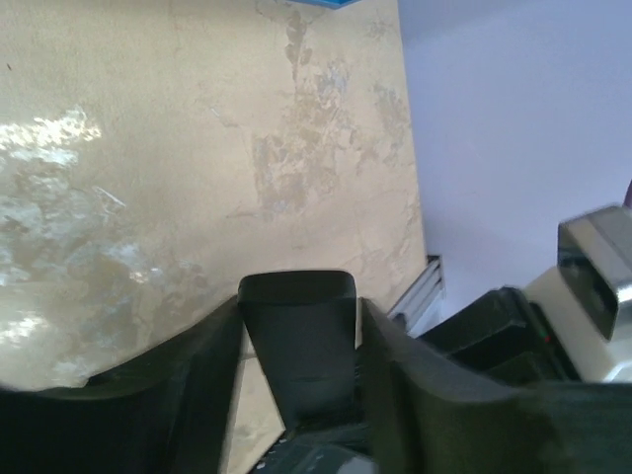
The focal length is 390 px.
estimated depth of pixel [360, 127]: 52 cm
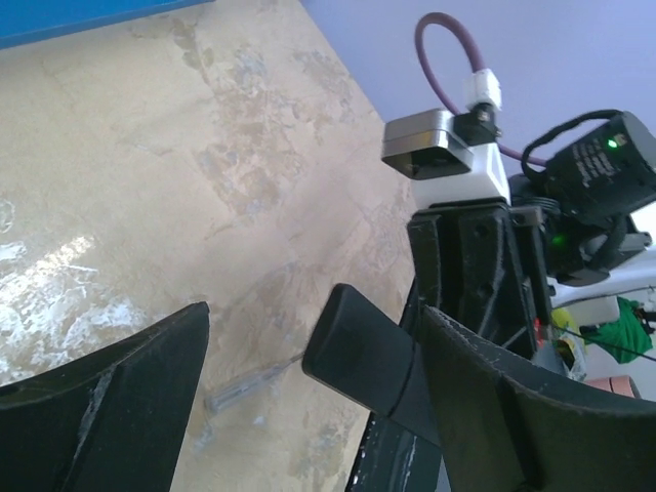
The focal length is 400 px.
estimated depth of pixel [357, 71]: 67 cm
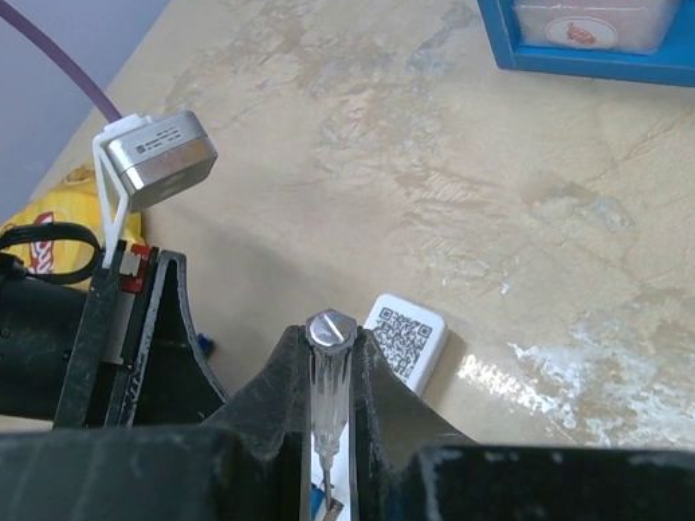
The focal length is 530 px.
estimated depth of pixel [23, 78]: 49 cm
